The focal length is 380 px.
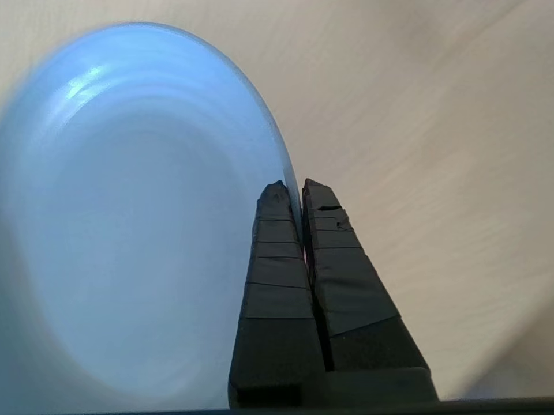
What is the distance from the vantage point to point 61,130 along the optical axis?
0.585 feet

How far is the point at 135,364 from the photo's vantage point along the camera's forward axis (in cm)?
17.3

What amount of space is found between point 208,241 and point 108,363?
3.19 inches

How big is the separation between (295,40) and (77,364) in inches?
9.75

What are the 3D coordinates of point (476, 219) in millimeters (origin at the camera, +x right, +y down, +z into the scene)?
(130, 8, 246)

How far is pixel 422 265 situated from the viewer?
0.774ft

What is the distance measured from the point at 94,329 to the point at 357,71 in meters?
0.236

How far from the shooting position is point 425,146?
261mm

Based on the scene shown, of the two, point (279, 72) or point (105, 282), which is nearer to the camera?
point (105, 282)

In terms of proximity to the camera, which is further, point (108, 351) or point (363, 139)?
point (363, 139)

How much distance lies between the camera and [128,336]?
176 millimetres

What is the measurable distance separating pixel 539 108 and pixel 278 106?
194mm

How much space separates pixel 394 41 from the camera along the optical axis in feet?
0.923

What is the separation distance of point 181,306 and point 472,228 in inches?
7.42

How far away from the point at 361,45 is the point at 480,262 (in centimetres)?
17.3

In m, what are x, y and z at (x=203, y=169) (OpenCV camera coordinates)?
(-0.032, -0.016, 0.161)

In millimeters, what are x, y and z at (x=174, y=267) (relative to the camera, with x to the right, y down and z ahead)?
(-48, 27, 170)

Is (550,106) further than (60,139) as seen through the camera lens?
Yes

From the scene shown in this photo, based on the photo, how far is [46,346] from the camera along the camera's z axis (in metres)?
0.181

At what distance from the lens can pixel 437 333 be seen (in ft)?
0.735

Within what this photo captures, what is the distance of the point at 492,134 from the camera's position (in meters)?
0.270
